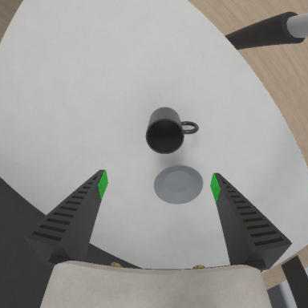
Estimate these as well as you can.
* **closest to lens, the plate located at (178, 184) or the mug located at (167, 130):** the mug
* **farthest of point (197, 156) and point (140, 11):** point (197, 156)
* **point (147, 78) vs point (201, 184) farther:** point (201, 184)
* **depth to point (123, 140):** 46.8 centimeters
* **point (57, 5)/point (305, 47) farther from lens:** point (305, 47)
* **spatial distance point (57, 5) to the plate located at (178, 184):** 61.4 centimeters
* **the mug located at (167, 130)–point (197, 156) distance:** 11.0 centimeters
